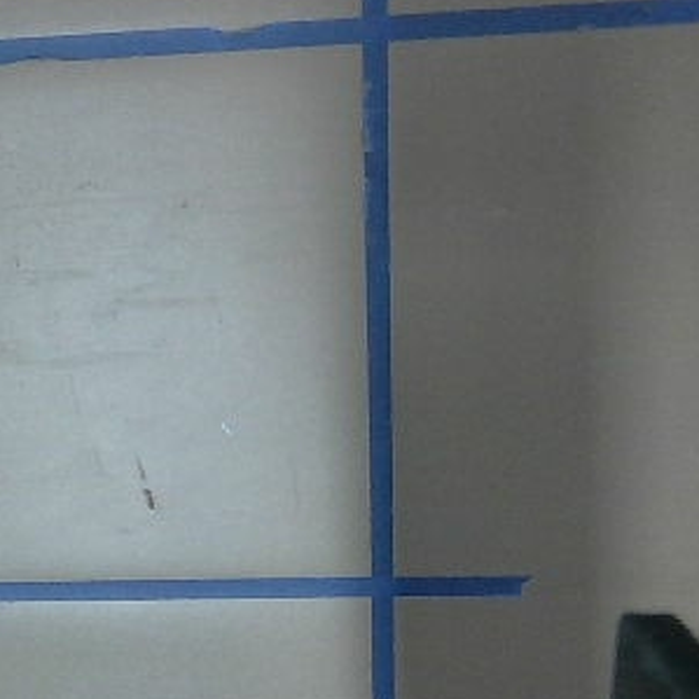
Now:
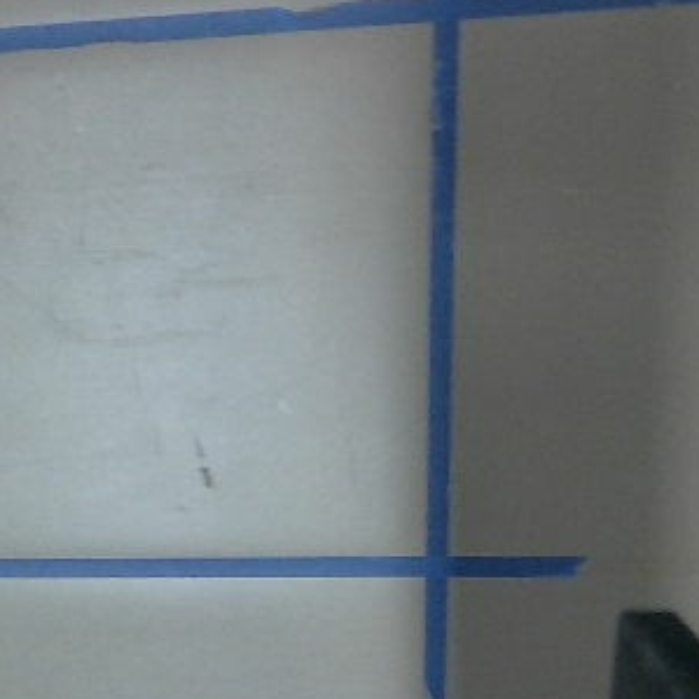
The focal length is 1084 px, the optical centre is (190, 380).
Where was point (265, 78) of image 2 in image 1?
[201, 93]
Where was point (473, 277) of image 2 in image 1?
[415, 295]
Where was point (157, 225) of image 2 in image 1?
[94, 244]
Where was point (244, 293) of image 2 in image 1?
[183, 312]
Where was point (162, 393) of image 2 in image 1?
[101, 415]
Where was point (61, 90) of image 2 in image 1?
out of view
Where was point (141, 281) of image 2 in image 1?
[78, 301]
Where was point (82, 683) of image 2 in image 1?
out of view
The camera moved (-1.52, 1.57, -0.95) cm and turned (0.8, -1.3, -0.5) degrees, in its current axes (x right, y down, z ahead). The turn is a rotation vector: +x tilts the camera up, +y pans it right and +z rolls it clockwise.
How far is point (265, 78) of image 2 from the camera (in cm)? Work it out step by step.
Same point in image 1: (201, 93)
Lens distortion: small
With the camera's turn undone = (201, 93) rotated by (-0.8, 1.3, 0.5) degrees = (228, 109)
Disparity in x = 228 − 265 = -37 px
Pixels from centre = 228 − 190 = 38 px
Depth = (focal length × move right − pixels from centre × move ahead) / disparity = (1084 × (-1.52) − 38 × (-0.95)) / (-37) = (-1647.68 − (-36.1)) / (-37) = -1611.58 / (-37) = 43.6 cm
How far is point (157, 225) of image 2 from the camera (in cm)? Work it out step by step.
Same point in image 1: (94, 244)
Lens distortion: small
With the camera's turn undone = (94, 244) rotated by (-0.8, 1.3, 0.5) degrees = (120, 259)
Disparity in x = 120 − 157 = -37 px
Pixels from centre = 120 − 190 = -70 px
Depth = (focal length × move right − pixels from centre × move ahead) / disparity = (1084 × (-1.52) − (-70) × (-0.95)) / (-37) = (-1647.68 − 66.5) / (-37) = -1714.18 / (-37) = 46.3 cm
